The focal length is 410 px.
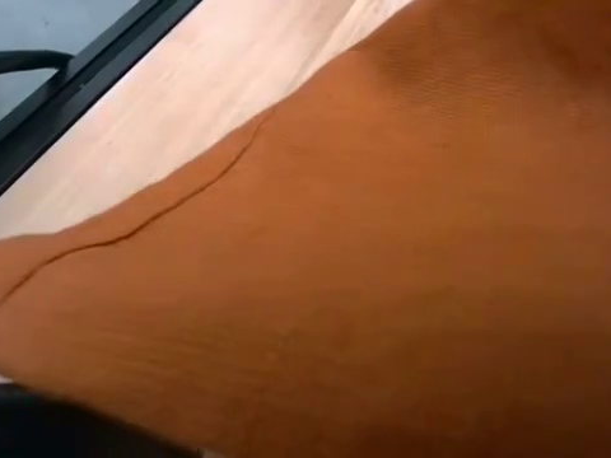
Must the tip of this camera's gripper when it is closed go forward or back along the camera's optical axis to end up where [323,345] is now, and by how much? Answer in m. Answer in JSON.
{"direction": "back", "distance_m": 0.031}

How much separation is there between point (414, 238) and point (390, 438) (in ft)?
0.146

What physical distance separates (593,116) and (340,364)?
110 millimetres

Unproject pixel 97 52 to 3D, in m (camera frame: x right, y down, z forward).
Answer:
(-0.078, -0.066, 0.150)

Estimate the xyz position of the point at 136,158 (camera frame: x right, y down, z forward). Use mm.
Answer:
(-55, -23, 131)

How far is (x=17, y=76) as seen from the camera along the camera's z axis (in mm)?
133

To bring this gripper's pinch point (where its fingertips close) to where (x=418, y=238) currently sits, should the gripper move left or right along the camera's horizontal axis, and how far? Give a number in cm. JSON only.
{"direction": "right", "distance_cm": 2.3}

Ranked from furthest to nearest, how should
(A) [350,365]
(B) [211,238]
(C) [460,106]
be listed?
(C) [460,106] > (B) [211,238] > (A) [350,365]

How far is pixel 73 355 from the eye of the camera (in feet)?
0.256

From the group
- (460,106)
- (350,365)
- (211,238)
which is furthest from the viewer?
(460,106)

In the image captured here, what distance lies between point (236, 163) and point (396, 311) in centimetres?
6.3

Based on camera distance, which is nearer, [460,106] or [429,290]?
[429,290]

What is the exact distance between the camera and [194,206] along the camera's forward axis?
0.109 metres

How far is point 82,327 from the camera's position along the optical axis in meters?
0.081

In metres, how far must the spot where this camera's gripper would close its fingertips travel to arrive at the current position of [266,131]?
0.054

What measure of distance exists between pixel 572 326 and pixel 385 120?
0.073 meters

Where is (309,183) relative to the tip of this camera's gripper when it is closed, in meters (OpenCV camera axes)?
(-0.001, -0.031, 0.002)

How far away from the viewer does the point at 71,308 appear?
8.4 cm

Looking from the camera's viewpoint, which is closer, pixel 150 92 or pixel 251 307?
pixel 251 307

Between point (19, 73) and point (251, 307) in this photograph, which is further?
point (19, 73)

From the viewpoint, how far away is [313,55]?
169mm

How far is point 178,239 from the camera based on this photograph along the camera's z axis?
0.099m

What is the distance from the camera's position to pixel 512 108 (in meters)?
0.129

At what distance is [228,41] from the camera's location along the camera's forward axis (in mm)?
166

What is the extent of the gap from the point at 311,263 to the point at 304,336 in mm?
18

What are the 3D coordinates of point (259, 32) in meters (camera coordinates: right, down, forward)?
(-0.019, -0.082, 0.172)

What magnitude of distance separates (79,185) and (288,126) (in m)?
0.067
